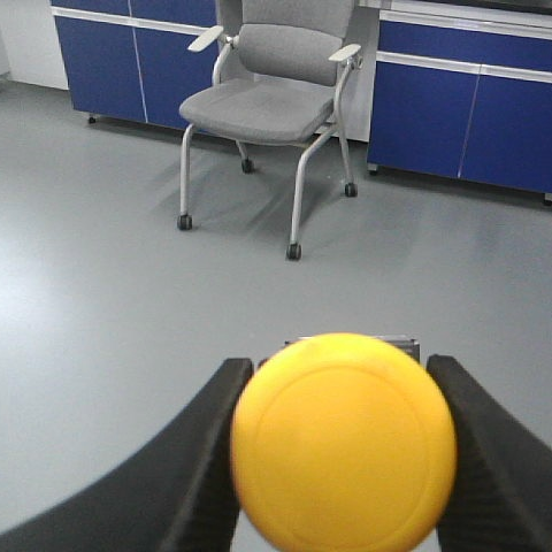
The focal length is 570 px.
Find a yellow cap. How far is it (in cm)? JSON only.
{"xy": [345, 445], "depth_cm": 8.9}
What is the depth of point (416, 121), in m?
2.291
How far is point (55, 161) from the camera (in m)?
2.486
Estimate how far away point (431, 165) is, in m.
2.381
